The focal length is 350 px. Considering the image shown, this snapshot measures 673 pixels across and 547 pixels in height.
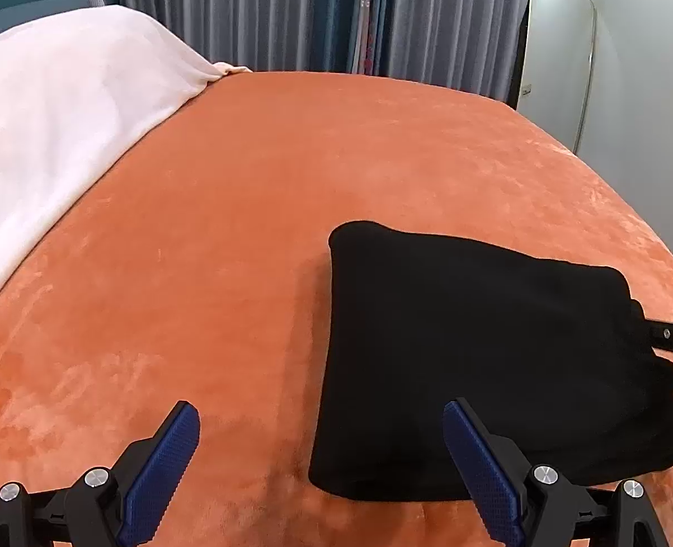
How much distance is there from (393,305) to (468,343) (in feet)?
0.171

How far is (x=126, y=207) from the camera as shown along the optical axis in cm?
37.0

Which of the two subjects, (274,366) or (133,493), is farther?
(274,366)

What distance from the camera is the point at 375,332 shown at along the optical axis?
19.9 centimetres

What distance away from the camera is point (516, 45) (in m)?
1.416

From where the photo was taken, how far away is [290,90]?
913 millimetres

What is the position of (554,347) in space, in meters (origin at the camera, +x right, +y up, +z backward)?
(0.147, -0.045, -0.197)

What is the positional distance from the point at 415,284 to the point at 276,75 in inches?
49.86

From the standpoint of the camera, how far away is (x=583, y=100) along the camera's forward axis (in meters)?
1.509

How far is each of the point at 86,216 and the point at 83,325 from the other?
0.679ft

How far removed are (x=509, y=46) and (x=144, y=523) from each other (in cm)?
213.8

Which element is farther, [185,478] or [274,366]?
[274,366]

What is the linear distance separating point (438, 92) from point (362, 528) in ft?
4.360

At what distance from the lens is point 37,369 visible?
0.613 ft

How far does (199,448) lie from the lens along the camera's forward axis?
0.547 ft

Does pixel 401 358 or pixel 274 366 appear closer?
pixel 401 358

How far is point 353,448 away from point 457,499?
70 millimetres

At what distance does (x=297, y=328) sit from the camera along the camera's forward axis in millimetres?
243

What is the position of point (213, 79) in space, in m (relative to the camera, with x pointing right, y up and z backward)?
(-0.427, 0.713, -1.062)

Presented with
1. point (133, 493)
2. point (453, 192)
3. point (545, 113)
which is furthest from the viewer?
point (545, 113)

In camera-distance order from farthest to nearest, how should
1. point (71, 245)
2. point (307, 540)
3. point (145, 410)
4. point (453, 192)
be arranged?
point (453, 192) → point (71, 245) → point (145, 410) → point (307, 540)

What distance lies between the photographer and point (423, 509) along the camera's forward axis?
14.8 cm

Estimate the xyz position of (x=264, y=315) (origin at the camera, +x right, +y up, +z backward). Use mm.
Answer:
(-53, -30, -251)
